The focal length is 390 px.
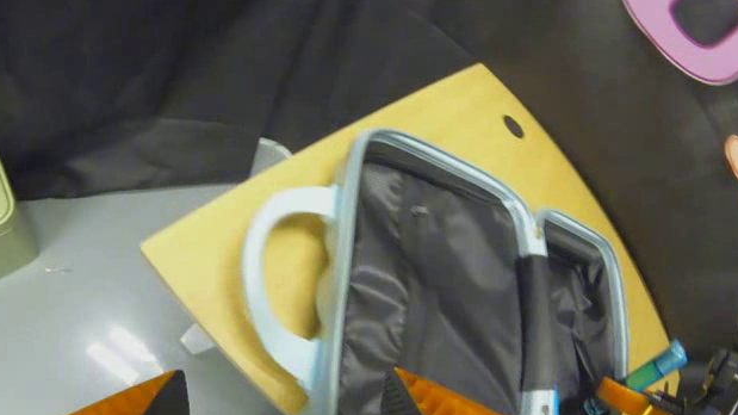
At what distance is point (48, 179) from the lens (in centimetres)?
64.1

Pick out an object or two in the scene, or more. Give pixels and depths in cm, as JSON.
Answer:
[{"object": "yellow table", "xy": [210, 248], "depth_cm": 26.9}, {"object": "grey floor", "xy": [7, 350], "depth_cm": 53.5}, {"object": "suitcase", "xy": [436, 314], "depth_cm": 34.6}]

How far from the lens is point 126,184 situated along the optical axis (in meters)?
0.837

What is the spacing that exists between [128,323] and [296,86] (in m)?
0.856

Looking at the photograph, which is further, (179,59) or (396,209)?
(179,59)

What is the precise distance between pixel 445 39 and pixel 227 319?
2.639 feet

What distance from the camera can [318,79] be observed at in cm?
100.2

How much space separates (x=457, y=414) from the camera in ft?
0.345

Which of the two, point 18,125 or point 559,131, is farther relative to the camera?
point 559,131

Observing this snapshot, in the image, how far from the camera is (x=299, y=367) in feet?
0.819

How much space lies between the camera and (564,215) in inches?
19.49

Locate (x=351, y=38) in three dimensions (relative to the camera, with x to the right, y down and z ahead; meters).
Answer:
(-0.026, -0.481, 0.876)

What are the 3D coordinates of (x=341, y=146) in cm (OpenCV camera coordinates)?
(-2.6, -7.0, 37.6)

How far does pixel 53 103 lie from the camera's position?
18.99 inches

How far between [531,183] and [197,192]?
2.935ft

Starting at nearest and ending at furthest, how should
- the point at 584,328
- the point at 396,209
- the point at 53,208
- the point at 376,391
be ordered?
the point at 376,391 → the point at 396,209 → the point at 584,328 → the point at 53,208

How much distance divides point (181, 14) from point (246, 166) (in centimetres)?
63.1

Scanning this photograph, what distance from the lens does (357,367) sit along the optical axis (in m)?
0.273
